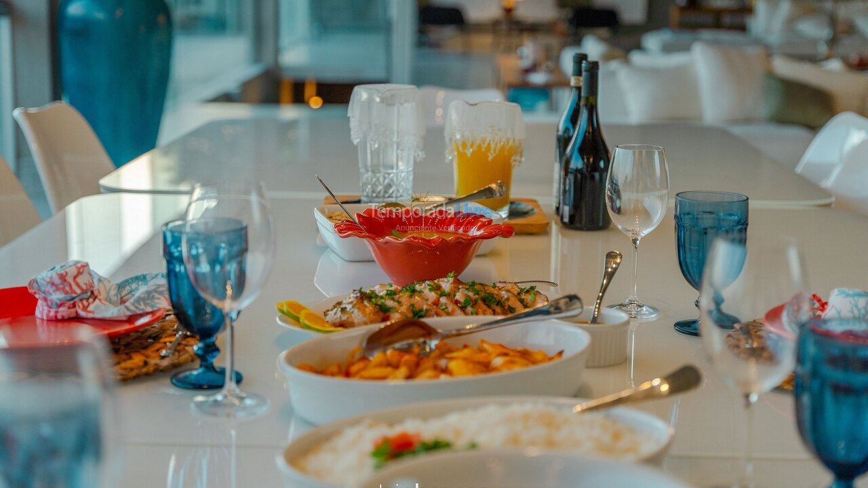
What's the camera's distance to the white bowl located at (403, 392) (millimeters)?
1285 mm
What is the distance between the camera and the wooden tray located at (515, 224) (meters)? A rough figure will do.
2.12 m
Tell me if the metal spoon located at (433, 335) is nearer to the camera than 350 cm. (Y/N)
Y
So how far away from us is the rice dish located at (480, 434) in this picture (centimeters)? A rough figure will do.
114 cm
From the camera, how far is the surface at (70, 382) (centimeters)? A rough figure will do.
102 cm
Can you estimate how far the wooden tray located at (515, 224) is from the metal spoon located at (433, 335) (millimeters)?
729 mm
